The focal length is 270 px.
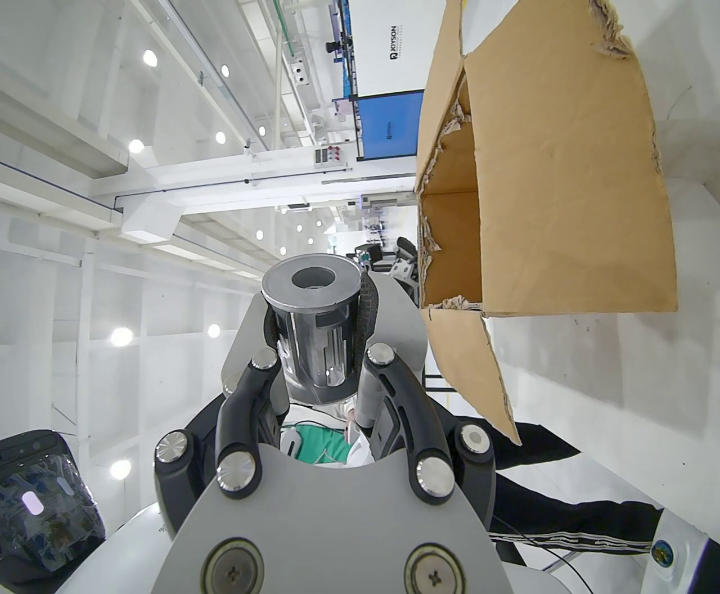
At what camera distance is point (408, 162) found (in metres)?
4.934

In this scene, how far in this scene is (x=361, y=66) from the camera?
9.832 ft

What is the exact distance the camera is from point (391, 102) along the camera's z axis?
11.745ft
